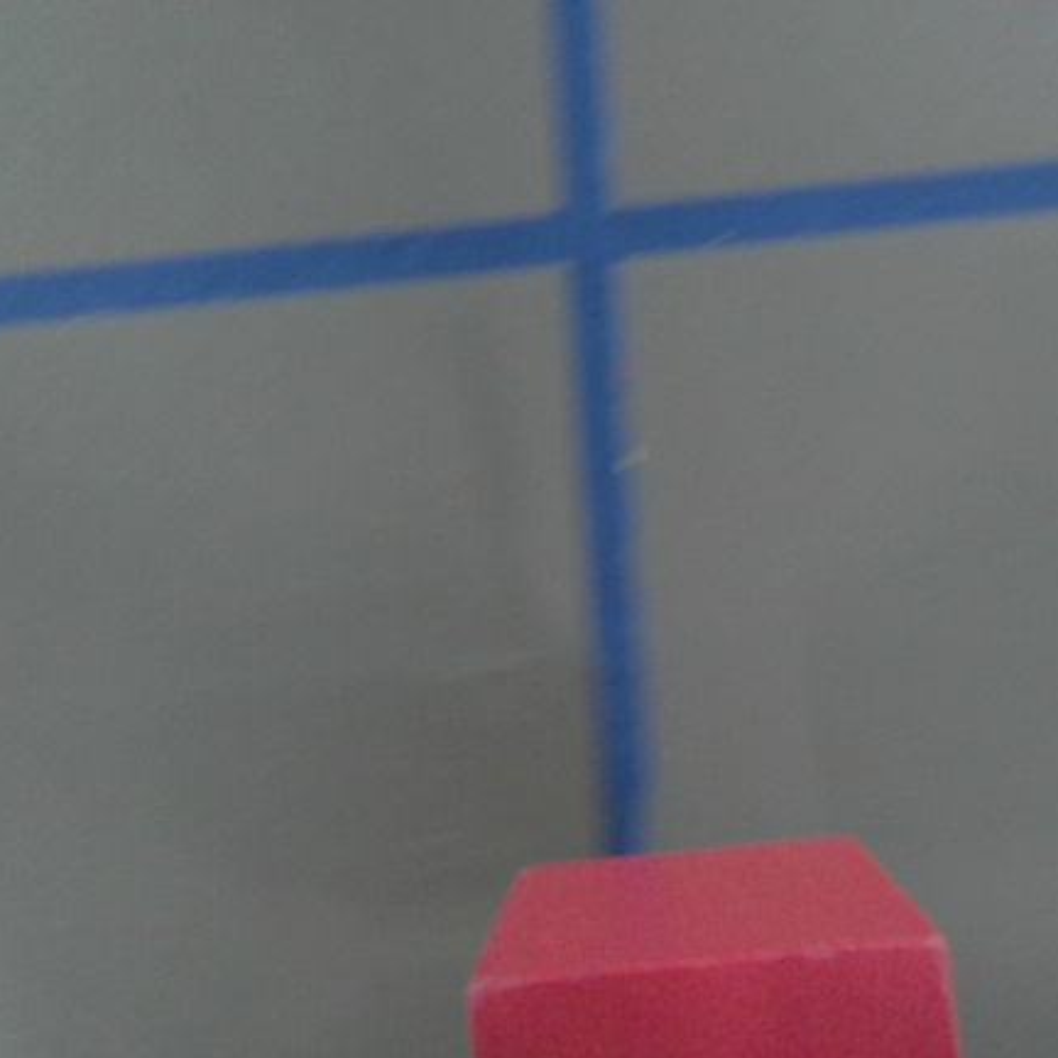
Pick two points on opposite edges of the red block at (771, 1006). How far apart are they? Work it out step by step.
True size ≈ 5.2 cm
Edges: (471, 1006), (951, 1006)
Size in pixels = 951 - 471 = 480 px
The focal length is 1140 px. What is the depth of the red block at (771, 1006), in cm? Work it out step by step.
Depth = focal length × true size / size in pixels = 1140 × 5.2 / 480 = 12.3 cm
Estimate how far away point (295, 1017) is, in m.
0.21
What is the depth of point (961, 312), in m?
0.21
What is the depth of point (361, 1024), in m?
0.21
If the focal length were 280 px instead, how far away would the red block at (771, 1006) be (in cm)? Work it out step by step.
Depth = focal length × true size / size in pixels = 280 × 5.2 / 480 = 3.0 cm
